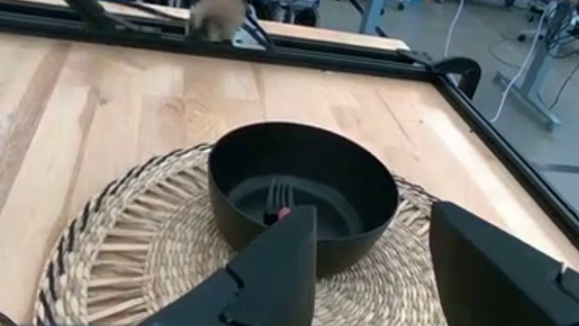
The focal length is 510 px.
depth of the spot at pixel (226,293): 7 cm
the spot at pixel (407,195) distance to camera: 53 cm
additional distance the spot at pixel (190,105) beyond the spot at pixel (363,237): 23 cm
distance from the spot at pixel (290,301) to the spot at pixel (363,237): 30 cm
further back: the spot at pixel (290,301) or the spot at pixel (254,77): the spot at pixel (254,77)
